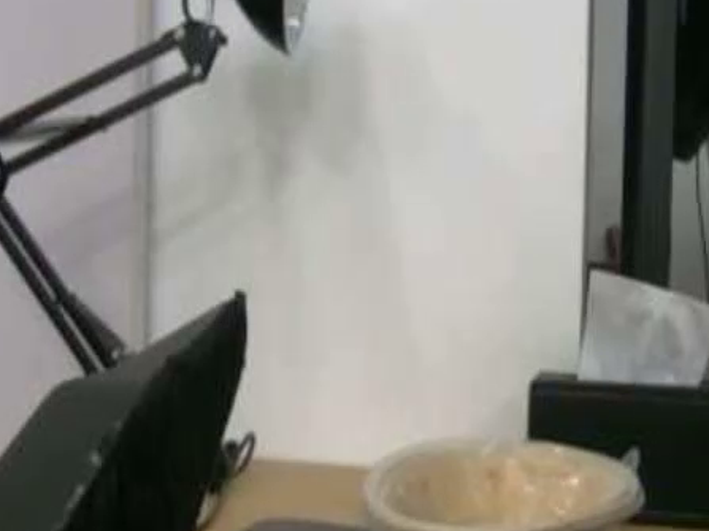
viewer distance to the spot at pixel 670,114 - 933 mm.
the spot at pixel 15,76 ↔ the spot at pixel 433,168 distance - 542 mm.
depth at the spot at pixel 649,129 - 942 mm.
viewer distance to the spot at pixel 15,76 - 1056 mm.
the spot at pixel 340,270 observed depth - 935 mm.
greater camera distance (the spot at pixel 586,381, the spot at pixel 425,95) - The spot at pixel 425,95.
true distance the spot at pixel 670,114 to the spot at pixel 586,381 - 367 mm.
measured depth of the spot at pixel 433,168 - 901 mm.
